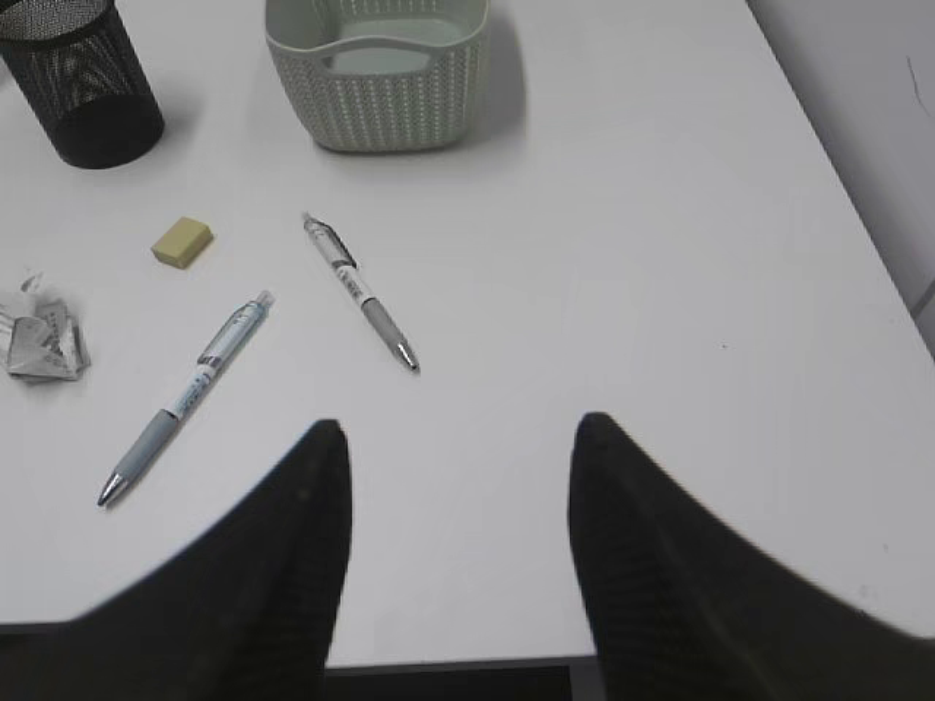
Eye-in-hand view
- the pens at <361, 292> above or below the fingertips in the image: Above
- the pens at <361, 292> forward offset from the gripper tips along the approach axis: 0.30 m
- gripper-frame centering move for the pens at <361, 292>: Left: 0.06 m, down: 0.09 m
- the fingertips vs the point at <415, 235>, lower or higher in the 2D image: Lower
